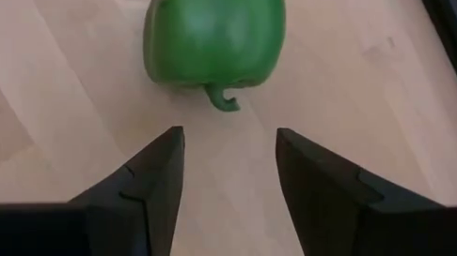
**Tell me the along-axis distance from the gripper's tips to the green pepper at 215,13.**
51 mm

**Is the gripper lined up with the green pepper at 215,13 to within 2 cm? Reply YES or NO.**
NO

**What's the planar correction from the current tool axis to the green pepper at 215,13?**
left 6 mm, then up 39 mm

